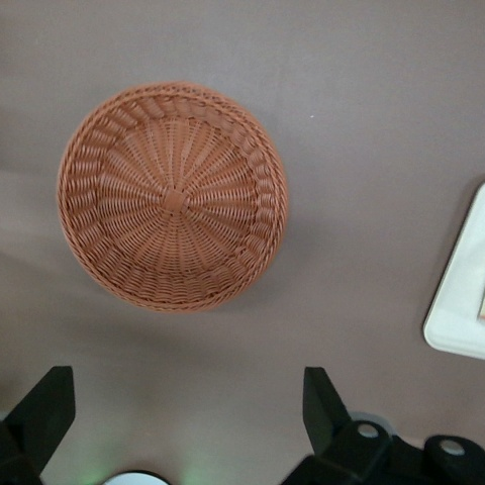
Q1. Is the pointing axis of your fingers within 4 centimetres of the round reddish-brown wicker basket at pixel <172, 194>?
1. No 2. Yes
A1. 1. No

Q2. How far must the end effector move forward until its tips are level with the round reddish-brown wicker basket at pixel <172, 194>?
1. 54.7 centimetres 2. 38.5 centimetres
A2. 2. 38.5 centimetres

